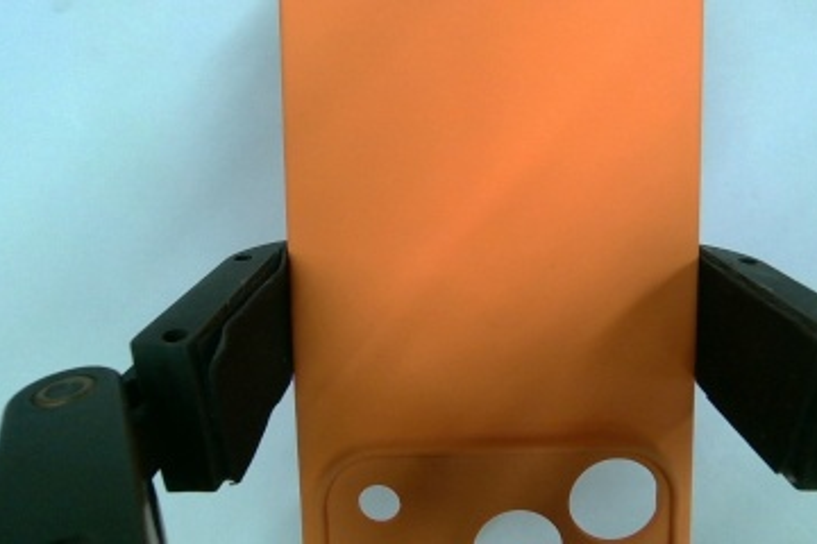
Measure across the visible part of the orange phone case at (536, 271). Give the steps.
Real size ≈ 7.1 cm
Opposite edges: (293, 271), (695, 271)
Size in pixels = 695 − 293 = 402 px
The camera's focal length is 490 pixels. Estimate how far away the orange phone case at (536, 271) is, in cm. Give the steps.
Distance from the camera = focal length × real size / size in pixels = 490 × 7.1 / 402 = 8.7 cm
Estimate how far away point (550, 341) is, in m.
0.087
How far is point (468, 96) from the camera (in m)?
0.083
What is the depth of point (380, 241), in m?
0.086
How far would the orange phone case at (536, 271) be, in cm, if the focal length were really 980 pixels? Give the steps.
Distance from the camera = focal length × real size / size in pixels = 980 × 7.1 / 402 = 17.3 cm
